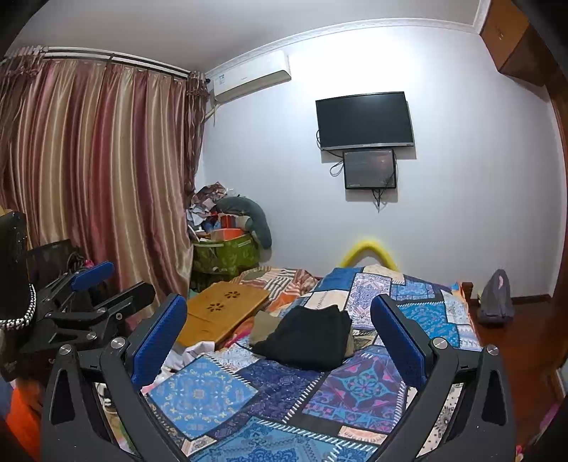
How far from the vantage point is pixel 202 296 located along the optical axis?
105.1cm

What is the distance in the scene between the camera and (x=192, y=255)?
1915 mm

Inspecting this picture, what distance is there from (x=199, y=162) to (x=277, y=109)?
3.512 feet

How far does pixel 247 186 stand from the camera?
211.4cm

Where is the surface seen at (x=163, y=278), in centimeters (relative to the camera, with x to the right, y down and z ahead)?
(-98.4, 35.8, 168.7)

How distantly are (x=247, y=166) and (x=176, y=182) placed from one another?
0.709 meters

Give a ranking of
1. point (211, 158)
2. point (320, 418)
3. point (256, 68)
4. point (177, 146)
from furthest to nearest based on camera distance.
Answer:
point (211, 158) > point (177, 146) > point (256, 68) > point (320, 418)

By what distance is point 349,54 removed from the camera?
134.9 cm

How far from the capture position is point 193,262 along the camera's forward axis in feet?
6.480

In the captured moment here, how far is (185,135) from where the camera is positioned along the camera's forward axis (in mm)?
2010

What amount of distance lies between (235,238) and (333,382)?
1565 mm

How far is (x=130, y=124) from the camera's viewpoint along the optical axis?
1.397 meters

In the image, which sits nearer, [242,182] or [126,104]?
[126,104]

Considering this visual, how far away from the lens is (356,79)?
1.400 m

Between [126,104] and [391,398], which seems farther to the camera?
[126,104]

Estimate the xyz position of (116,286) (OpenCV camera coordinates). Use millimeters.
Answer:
(-1213, 380, 1295)

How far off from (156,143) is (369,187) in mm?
1877

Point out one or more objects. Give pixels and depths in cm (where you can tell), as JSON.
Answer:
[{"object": "curtain", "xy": [92, 171]}, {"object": "grey bag", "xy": [495, 297]}, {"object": "wooden lap table", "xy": [220, 313], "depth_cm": 90.7}, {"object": "green storage box", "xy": [227, 254], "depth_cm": 178.4}]
